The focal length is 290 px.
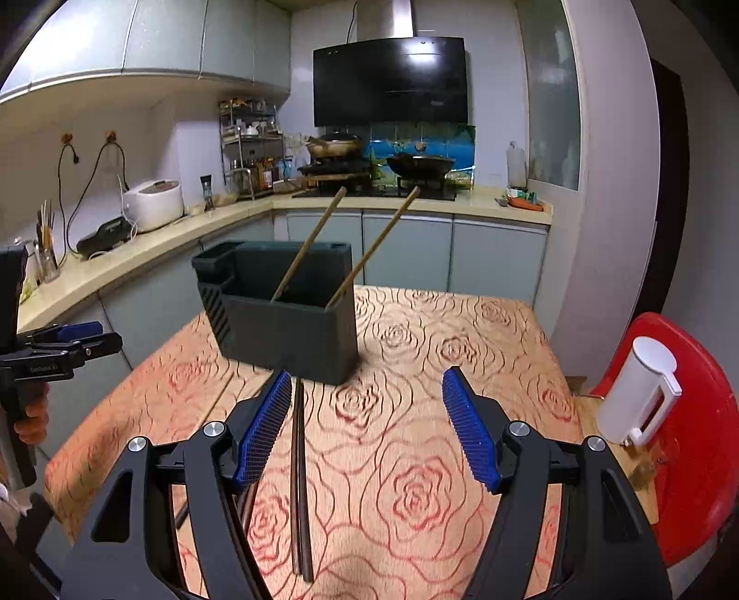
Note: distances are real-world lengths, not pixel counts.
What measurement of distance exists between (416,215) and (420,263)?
0.196 meters

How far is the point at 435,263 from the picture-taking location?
111.4 cm

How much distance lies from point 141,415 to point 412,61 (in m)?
1.693

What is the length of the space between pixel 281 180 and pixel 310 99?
0.596 meters

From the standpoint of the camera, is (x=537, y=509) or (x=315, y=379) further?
(x=315, y=379)

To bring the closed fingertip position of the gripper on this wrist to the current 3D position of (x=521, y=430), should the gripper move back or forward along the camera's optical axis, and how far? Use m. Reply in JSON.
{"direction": "back", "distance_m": 0.058}

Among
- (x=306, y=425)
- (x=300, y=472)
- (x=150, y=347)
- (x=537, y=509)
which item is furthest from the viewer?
(x=150, y=347)

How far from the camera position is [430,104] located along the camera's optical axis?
1.163 m

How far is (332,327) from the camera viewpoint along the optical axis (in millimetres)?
304

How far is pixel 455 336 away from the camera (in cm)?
43.4

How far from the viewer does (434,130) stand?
1321 mm

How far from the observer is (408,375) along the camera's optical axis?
362 millimetres

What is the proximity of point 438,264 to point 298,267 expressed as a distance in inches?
34.55

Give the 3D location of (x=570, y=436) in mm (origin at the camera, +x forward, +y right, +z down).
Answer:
(239, 235, 155)

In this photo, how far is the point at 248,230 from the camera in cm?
110.2

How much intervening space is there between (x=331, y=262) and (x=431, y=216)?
2.721 ft

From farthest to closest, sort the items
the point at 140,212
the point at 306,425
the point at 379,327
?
the point at 140,212 > the point at 379,327 > the point at 306,425

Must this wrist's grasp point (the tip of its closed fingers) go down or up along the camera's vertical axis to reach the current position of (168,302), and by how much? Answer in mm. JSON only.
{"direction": "up", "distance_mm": 38}

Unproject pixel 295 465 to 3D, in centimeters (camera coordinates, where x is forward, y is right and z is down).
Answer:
(24.2, -7.0, 16.1)

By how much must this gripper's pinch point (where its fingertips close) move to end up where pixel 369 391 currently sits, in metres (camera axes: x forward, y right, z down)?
(0.210, 0.002, 0.073)

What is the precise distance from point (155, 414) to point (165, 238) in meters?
0.695

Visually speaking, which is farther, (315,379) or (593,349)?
(593,349)

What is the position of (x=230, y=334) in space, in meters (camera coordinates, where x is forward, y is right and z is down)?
(0.363, -0.190, 0.044)

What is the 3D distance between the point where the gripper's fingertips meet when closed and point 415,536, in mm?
170

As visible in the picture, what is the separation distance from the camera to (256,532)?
0.570ft

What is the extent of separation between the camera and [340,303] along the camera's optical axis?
0.310 meters

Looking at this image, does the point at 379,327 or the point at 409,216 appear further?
the point at 409,216
